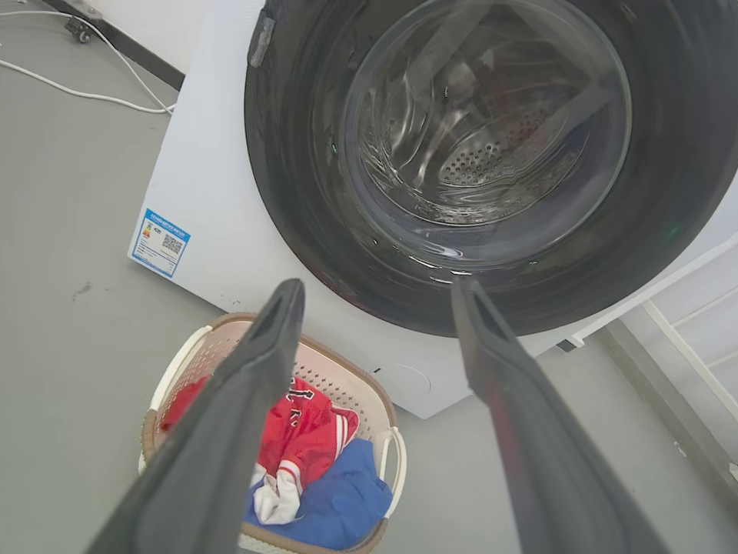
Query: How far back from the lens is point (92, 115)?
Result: The range from the camera to point (92, 115) is 80.6 centimetres.
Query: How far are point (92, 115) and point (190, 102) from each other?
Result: The real-world distance between point (92, 115) and point (190, 102) is approximately 55.9 centimetres.
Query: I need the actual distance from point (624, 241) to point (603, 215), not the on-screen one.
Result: From point (624, 241) to point (603, 215) it is 4.0 centimetres.
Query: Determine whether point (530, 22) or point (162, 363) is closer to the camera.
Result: Between point (530, 22) and point (162, 363), the one more in the foreground is point (530, 22).
